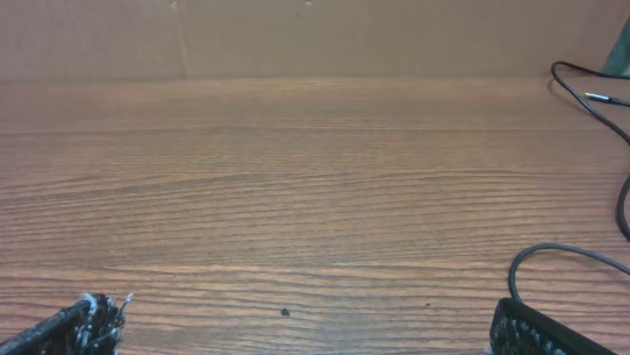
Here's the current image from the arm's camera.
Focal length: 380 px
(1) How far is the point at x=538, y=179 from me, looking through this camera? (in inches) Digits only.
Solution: 15.2
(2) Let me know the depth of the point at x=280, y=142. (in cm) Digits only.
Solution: 44.0
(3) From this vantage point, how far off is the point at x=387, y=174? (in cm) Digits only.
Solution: 39.2
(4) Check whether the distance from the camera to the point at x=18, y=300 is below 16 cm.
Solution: No.
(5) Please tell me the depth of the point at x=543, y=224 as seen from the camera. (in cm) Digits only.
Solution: 33.5
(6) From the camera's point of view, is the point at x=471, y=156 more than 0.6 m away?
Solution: No.
